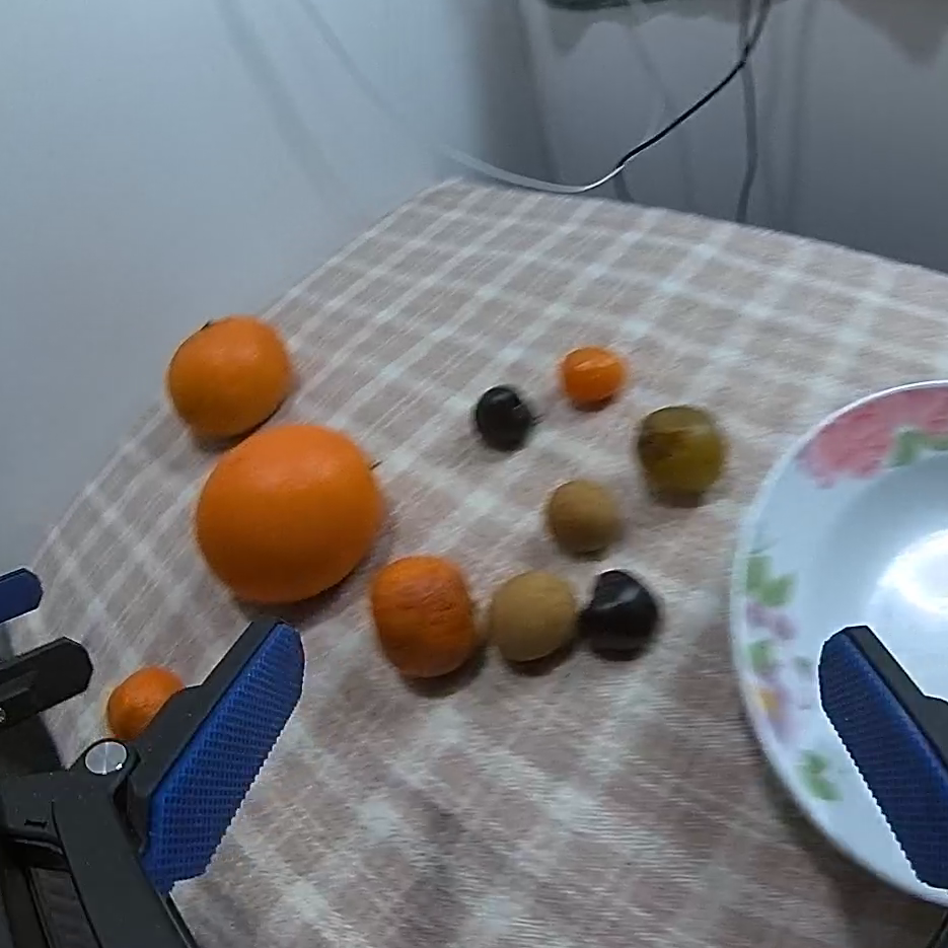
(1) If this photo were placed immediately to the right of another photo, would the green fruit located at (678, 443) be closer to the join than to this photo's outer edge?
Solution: no
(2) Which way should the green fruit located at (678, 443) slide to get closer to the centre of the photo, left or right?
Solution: left
